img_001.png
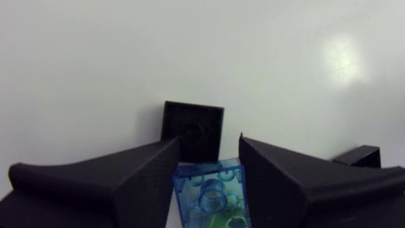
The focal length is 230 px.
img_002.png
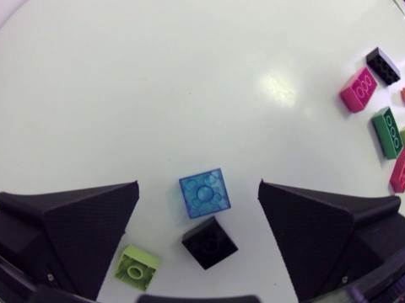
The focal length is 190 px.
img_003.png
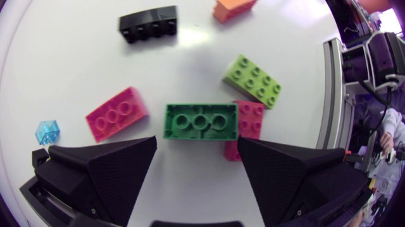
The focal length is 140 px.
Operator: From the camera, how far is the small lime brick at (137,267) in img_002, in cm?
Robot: 13.1 centimeters
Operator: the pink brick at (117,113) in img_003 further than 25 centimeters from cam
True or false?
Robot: False
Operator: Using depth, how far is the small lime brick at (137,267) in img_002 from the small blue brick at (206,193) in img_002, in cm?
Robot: 8.6 centimeters
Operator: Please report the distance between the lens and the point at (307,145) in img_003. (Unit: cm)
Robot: 16.3 centimeters
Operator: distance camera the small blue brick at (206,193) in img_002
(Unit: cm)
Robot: 13.9 centimeters
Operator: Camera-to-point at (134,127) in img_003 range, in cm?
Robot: 14.5 centimeters
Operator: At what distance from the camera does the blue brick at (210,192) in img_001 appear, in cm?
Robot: 11.0 centimeters
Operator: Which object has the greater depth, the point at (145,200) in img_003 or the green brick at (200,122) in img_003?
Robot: The point at (145,200) in img_003
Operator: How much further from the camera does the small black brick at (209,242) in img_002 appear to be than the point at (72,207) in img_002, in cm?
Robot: 8.2 centimeters
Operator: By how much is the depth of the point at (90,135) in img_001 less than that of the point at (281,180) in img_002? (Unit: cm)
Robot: 2.1 centimeters
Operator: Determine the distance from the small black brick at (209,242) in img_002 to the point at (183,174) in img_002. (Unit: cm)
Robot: 5.9 centimeters
